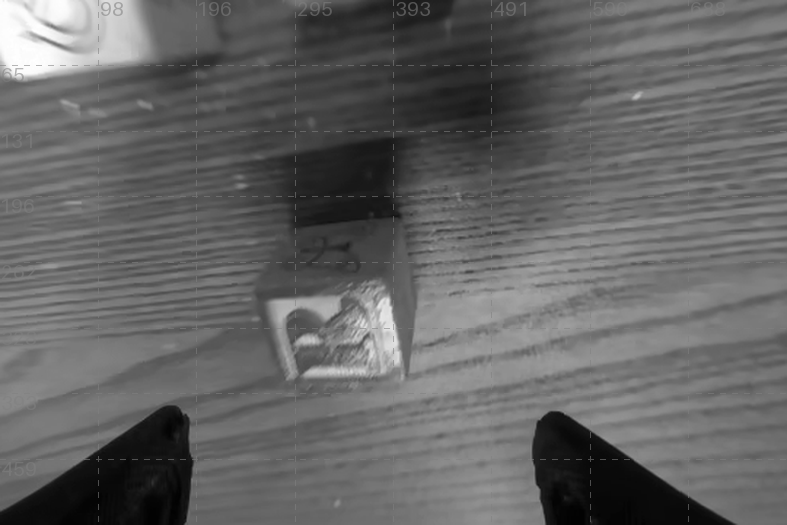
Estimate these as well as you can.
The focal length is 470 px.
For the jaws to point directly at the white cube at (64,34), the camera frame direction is up.
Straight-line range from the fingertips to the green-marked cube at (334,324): 2.3cm.
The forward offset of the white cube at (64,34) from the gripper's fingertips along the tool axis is 1.6cm.
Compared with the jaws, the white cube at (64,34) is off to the left.
